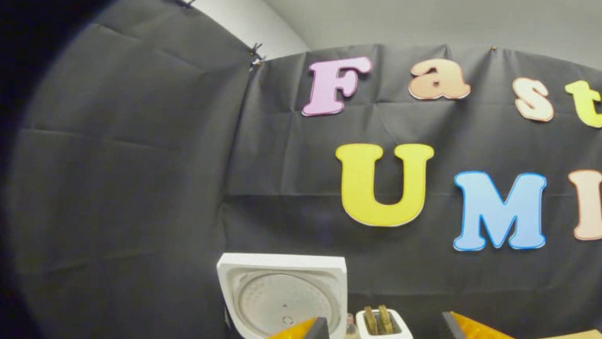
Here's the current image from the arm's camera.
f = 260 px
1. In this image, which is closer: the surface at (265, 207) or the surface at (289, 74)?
The surface at (265, 207).
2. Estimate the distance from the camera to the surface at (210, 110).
Approx. 115.7 centimetres.
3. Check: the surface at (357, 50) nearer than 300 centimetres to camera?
Yes.
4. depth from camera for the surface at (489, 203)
Approx. 69.5 centimetres.
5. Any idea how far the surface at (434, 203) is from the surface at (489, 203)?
Approx. 20.6 centimetres.
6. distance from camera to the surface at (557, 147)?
Approx. 59.8 centimetres.
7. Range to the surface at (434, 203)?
Approx. 79.5 centimetres.
